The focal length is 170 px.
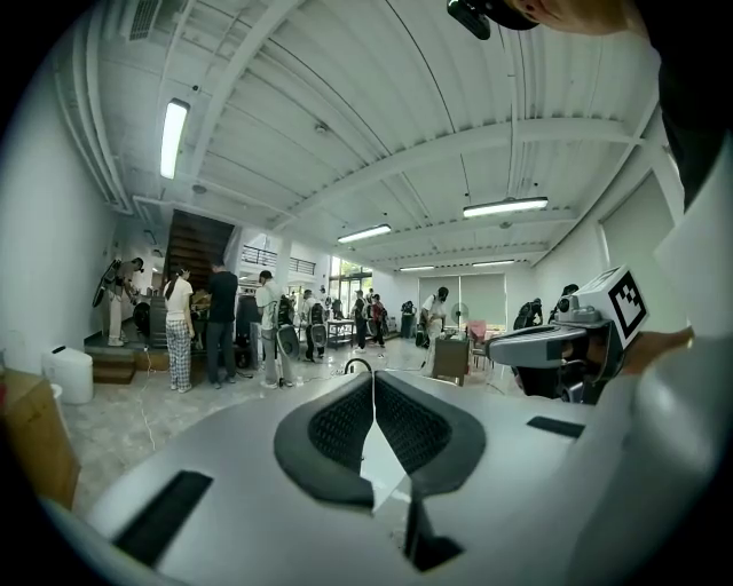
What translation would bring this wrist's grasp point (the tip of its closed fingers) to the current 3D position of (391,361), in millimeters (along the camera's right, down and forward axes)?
(466, 1496, 3392)

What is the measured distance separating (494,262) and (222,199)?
20.530 ft

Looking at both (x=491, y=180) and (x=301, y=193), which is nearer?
(x=491, y=180)

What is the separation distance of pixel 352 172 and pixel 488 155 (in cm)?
162.4

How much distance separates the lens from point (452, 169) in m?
1.749

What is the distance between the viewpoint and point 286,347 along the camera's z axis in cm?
211.6

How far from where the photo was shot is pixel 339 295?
4.713 m

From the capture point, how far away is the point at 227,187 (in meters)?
1.914

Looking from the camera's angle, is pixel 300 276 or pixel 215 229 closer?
pixel 215 229

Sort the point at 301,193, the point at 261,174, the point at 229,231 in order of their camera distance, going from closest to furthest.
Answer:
the point at 261,174, the point at 301,193, the point at 229,231

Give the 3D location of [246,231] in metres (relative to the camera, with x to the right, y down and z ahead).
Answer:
(-2.397, -1.116, 2.908)

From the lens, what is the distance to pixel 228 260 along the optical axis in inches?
118.40

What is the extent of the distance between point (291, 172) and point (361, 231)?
1.494 meters

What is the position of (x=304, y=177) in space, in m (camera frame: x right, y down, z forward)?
(-0.863, -1.477, 2.004)

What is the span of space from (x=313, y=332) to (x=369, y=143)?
317.7 cm

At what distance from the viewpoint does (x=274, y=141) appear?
4.441 ft

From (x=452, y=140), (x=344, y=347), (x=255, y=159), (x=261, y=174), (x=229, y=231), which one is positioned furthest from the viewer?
(x=344, y=347)

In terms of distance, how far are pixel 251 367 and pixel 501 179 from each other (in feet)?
15.561

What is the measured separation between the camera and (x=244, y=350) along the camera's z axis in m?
2.624

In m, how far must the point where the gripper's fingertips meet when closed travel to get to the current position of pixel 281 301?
2.360

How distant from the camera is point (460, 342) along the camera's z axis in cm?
224.4

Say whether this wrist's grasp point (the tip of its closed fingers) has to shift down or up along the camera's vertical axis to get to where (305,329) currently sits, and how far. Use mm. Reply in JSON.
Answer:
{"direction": "down", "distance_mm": 781}

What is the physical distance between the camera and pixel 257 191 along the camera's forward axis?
2.181m

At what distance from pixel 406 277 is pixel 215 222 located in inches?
198.07

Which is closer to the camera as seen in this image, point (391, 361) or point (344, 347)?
point (391, 361)

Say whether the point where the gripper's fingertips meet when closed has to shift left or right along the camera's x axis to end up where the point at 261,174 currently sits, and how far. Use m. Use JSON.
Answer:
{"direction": "left", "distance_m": 1.425}

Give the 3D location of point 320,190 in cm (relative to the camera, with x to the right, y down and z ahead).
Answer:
(-71.3, -143.8, 229.3)
